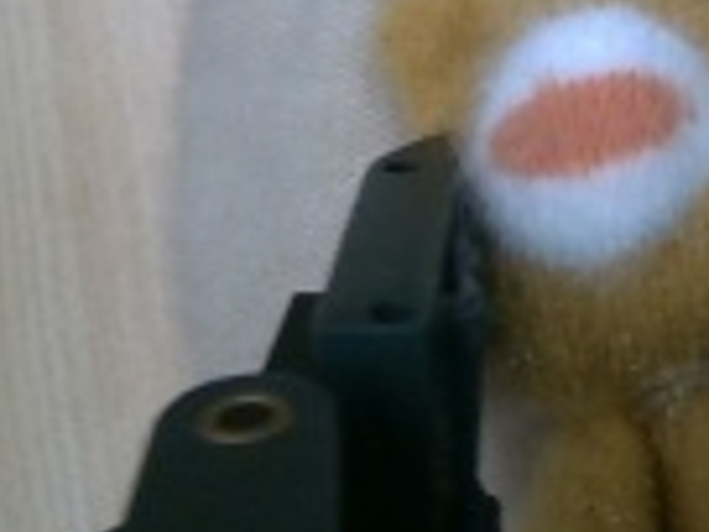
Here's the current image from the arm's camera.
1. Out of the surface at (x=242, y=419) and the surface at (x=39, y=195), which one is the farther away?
the surface at (x=39, y=195)
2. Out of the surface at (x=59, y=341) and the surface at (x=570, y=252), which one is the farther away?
the surface at (x=59, y=341)
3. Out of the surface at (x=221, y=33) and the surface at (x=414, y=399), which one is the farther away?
the surface at (x=221, y=33)
